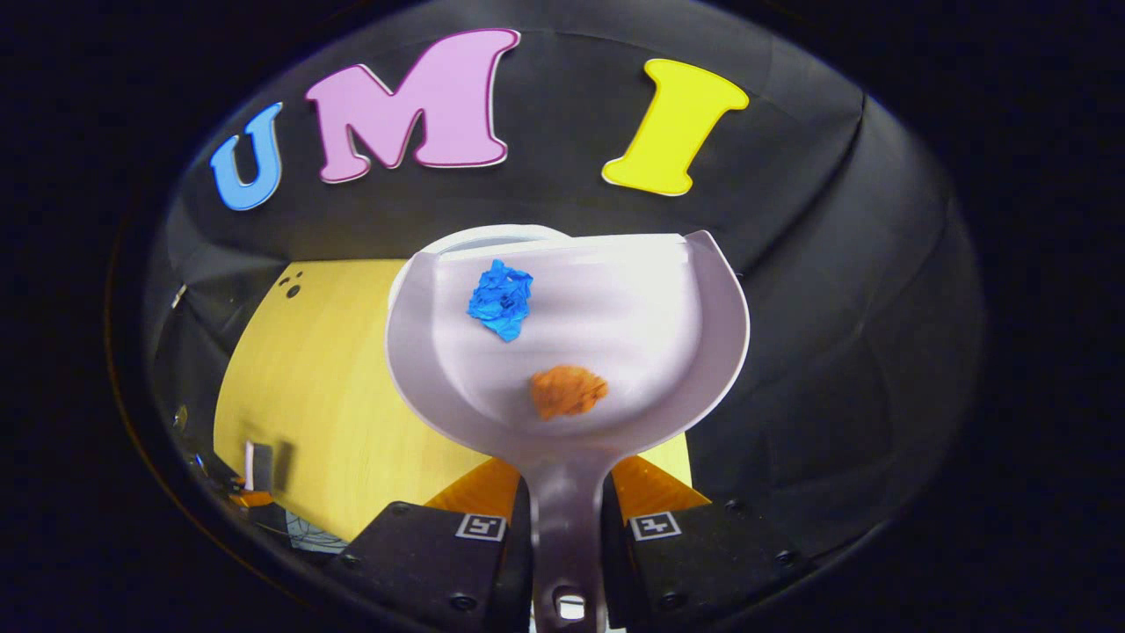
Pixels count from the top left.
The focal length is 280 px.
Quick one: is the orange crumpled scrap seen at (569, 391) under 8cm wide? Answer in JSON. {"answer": true}
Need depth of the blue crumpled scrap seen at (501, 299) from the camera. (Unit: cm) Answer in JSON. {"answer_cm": 17.4}
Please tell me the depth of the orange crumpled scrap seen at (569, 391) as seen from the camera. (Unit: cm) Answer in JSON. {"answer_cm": 15.4}
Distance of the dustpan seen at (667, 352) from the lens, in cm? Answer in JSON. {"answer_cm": 15.9}
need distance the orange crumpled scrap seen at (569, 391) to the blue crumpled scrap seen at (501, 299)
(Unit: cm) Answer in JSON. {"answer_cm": 7.7}
